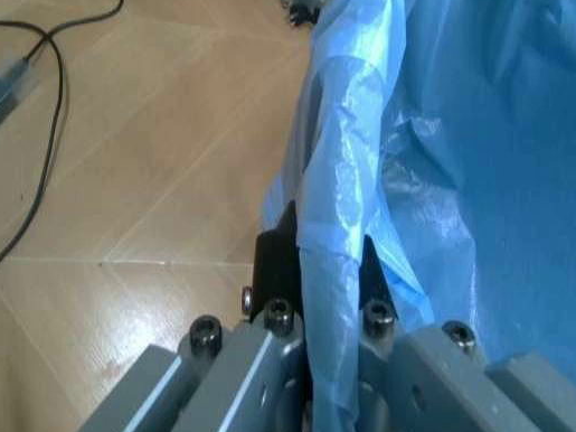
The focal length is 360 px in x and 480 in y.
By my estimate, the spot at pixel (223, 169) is seventy-one centimetres from the camera.
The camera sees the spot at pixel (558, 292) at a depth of twenty centimetres.
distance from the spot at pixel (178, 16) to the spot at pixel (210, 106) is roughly eighteen centimetres
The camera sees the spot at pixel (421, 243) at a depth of twenty-two centimetres.
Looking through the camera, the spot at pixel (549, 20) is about eighteen centimetres away.
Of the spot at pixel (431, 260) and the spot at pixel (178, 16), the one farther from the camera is the spot at pixel (178, 16).
